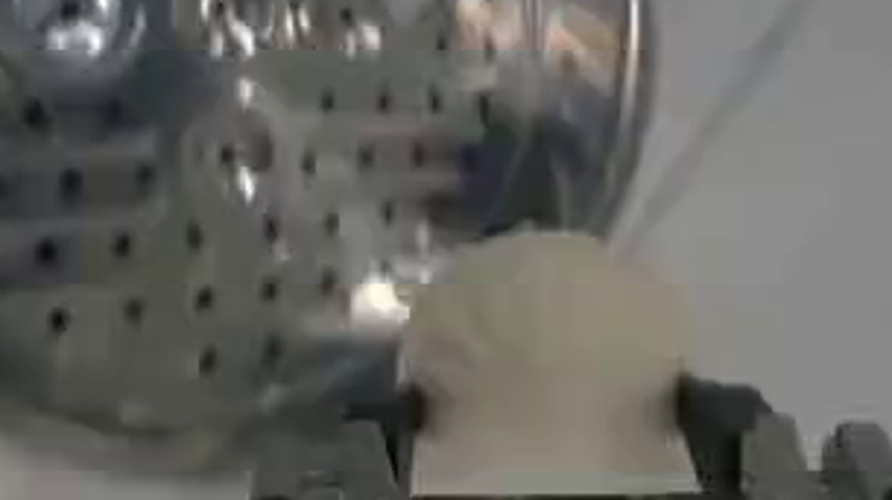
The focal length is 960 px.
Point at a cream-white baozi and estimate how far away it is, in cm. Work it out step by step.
Location: (536, 355)
Opposite edges: (405, 362), (685, 362)
Span in pixels = 685 - 405 = 280 px
Actual span ≈ 6.1 cm
Depth = focal length · actual span / span in pixels = 960 · 6.1 / 280 = 20.9 cm
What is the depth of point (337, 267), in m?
0.38
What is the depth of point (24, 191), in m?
0.32
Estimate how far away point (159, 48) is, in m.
0.34
